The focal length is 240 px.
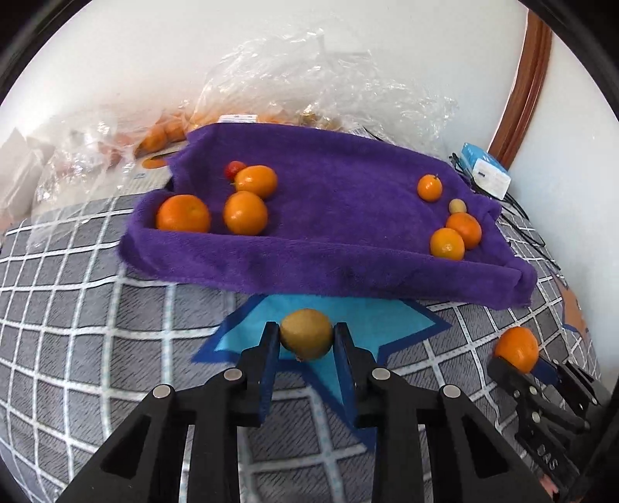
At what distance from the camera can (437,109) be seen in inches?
10.98

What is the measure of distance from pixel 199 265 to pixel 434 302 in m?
0.17

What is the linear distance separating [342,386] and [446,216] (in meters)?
0.24

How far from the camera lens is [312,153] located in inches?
10.45

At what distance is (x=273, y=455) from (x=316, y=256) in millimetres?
111

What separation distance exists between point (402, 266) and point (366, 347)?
0.184 feet

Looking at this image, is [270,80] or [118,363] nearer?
[118,363]

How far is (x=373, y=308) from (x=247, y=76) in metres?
0.36

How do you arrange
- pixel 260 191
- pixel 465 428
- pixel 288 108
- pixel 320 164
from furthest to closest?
pixel 288 108 > pixel 320 164 > pixel 260 191 > pixel 465 428

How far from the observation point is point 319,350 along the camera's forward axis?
0.364ft

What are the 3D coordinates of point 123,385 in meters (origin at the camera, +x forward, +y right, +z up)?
(0.094, -0.104, -0.067)

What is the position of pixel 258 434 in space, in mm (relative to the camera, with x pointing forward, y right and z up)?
(96, -24, -83)

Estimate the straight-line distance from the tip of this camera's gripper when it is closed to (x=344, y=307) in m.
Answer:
0.04

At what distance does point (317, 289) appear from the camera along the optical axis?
0.490ft

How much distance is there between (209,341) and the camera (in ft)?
0.41

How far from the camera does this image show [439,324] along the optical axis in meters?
0.15

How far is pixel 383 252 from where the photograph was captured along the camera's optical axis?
13.8 centimetres

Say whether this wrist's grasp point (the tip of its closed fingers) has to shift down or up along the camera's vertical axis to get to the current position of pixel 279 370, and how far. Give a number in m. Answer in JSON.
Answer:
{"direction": "down", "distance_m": 0.021}

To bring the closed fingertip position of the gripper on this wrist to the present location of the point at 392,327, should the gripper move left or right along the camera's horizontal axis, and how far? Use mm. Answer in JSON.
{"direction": "right", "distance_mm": 58}

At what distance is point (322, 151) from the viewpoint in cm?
26.7

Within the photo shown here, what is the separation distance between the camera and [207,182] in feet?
0.66

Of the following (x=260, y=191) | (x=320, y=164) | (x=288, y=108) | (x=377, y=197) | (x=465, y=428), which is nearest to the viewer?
(x=465, y=428)

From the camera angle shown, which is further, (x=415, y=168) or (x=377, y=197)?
(x=415, y=168)

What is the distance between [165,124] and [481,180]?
1.823 feet

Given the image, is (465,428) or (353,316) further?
(353,316)

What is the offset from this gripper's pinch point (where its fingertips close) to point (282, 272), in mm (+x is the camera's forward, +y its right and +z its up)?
(9, -13, 33)

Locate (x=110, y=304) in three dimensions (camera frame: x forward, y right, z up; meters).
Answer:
(0.119, -0.131, -0.024)
